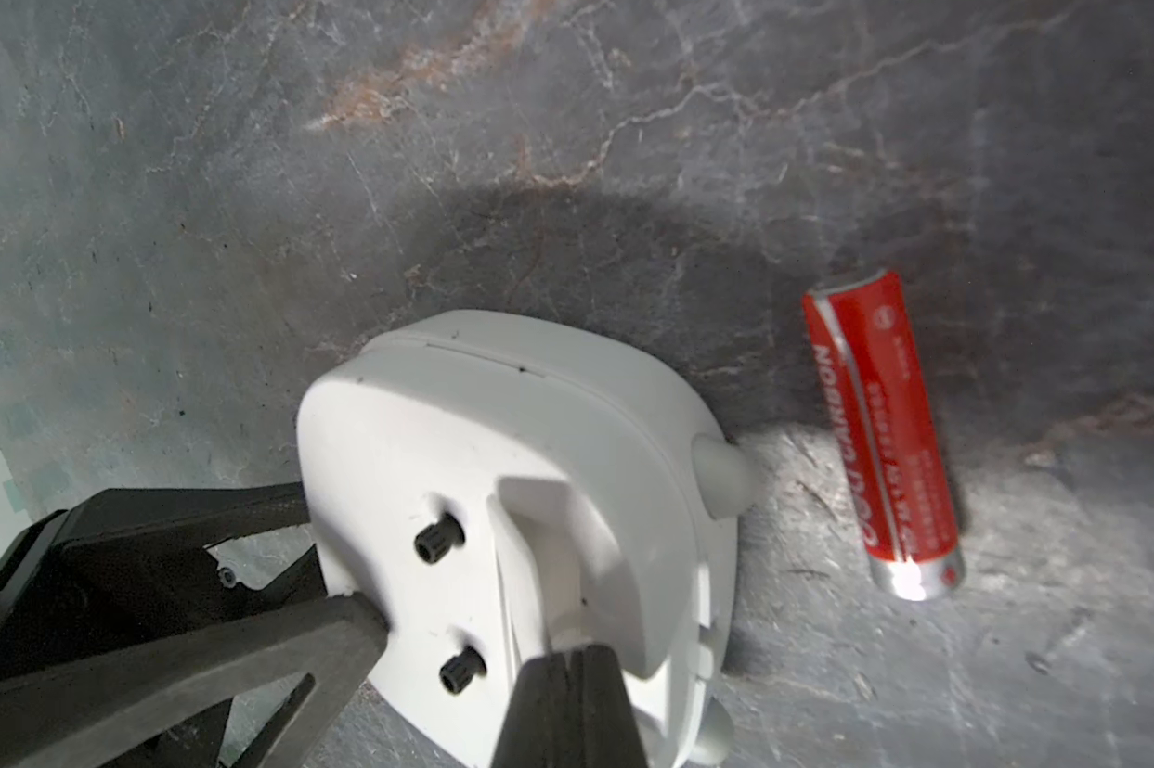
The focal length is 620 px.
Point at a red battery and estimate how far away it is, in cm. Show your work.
Pixel: (861, 335)
Edge pixels: (847, 283), (923, 599)
Span in pixels = √((923 - 847)² + (599 - 283)²) = 325 px
True span ≈ 4.8 cm
Distance = focal length × true span / span in pixels = 620 × 4.8 / 325 = 9.2 cm
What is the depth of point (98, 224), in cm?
25.1
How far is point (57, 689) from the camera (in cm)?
11.7
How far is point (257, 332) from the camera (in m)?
0.208
